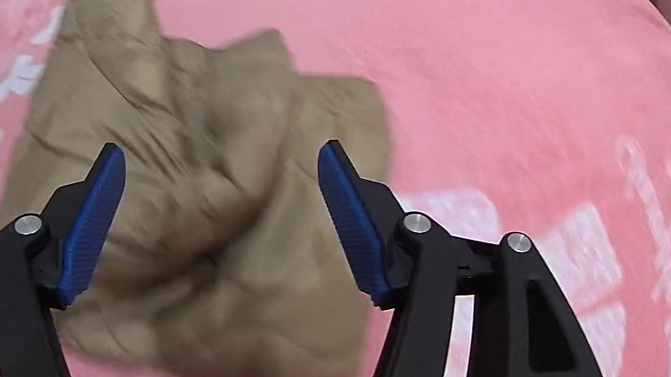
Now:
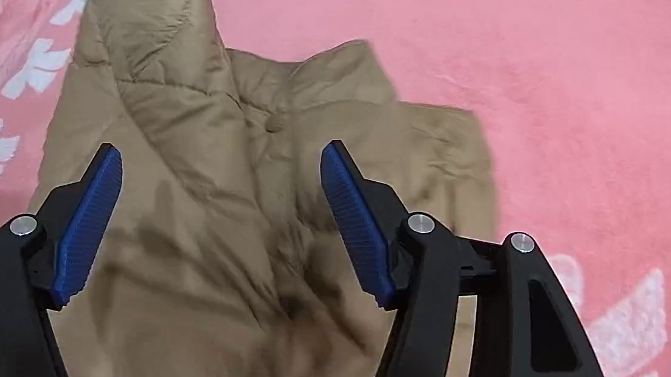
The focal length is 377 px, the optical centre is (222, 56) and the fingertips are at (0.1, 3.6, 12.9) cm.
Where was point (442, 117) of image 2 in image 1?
[343, 84]
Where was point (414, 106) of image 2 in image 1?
[317, 77]
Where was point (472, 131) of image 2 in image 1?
[371, 95]
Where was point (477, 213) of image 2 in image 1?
[371, 155]
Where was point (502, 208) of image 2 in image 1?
[404, 157]
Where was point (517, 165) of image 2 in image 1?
[418, 122]
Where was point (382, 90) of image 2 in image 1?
[287, 63]
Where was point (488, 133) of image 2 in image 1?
[391, 100]
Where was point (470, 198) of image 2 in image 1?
[363, 142]
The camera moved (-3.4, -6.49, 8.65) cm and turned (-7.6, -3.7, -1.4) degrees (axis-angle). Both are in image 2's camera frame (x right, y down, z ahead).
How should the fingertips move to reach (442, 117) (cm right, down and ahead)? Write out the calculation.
Same point in image 1: (343, 84)
Lens distortion: too large to triangulate
Estimated depth ≈ 23.9 cm
Right of the camera ≈ 16.1 cm
Down from the camera ≈ 4.4 cm
From the fingertips = (right, down, depth) - fingertips = (16.1, 4.4, 23.9) - (0.1, 3.6, 12.9) = (16.0, 0.8, 11.0) cm
Between the fingers? no
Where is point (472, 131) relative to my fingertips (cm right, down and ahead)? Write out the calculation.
Same point in image 1: (371, 95)
Lens distortion: too large to triangulate
Estimated depth ≈ 24.5 cm
Right of the camera ≈ 19.7 cm
Down from the camera ≈ 5.9 cm
From the fingertips = (right, down, depth) - fingertips = (19.7, 5.9, 24.5) - (0.1, 3.6, 12.9) = (19.6, 2.3, 11.6) cm
Between the fingers? no
